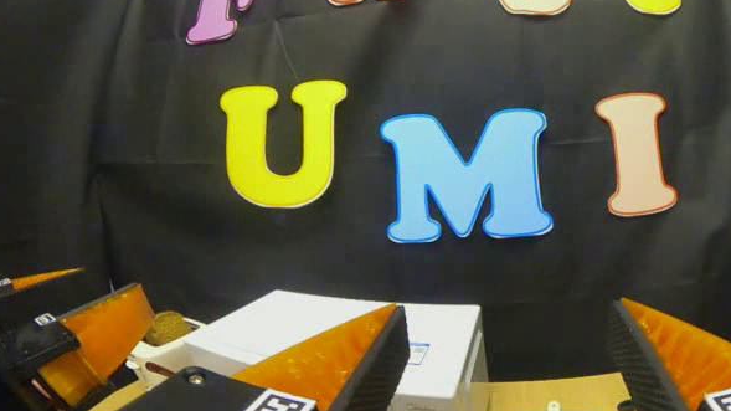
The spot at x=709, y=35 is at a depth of 58.2 cm.
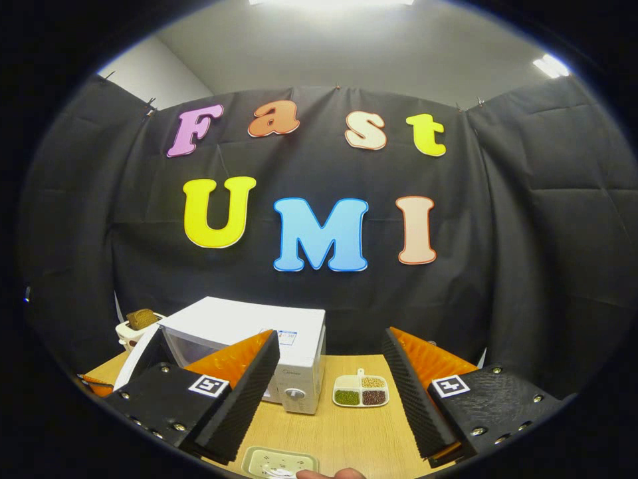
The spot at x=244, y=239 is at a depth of 74.0 cm.
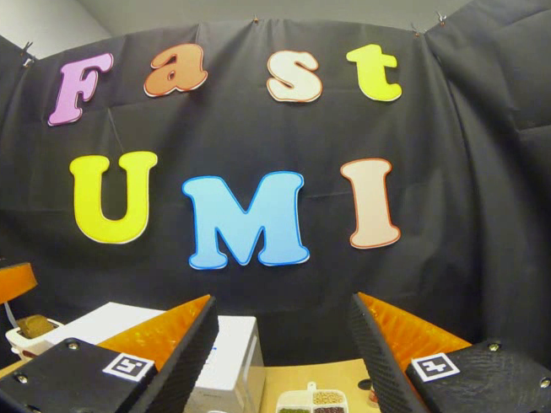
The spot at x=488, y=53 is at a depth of 50.7 cm.
